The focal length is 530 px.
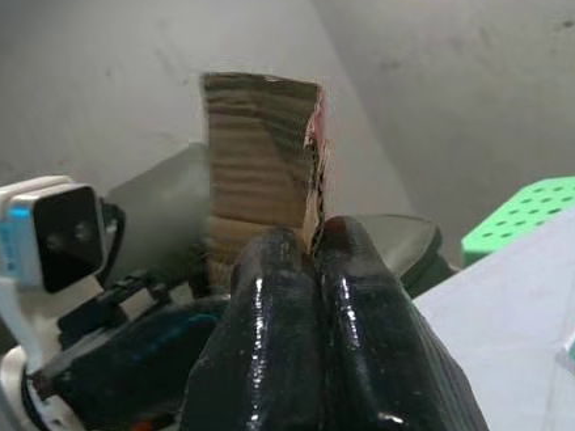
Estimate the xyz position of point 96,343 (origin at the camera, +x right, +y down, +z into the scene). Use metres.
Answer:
(-0.075, 0.050, 0.204)

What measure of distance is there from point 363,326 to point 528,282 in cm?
48.2

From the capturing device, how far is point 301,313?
0.069 metres

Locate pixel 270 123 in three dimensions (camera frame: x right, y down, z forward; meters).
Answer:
(-0.005, -0.024, 0.140)

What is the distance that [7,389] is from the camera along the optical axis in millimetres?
241

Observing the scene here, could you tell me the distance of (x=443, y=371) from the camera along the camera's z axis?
63mm

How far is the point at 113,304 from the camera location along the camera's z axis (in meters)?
0.217

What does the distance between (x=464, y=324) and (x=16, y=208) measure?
394mm

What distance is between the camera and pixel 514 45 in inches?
44.28

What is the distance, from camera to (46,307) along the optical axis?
0.221 meters

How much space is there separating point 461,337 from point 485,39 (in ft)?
3.083

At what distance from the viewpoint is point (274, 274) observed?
0.076m

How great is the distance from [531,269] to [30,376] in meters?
0.453

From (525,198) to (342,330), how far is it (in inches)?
38.86

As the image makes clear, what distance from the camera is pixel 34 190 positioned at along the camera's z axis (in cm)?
21.9

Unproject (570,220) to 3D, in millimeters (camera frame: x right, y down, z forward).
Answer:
(301, 6, 569)

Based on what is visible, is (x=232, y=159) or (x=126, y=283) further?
(x=126, y=283)

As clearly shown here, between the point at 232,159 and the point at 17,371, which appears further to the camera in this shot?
the point at 17,371

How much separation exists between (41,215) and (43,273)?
2.4cm

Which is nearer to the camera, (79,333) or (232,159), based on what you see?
(232,159)

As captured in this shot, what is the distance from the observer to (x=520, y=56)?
44.10 inches
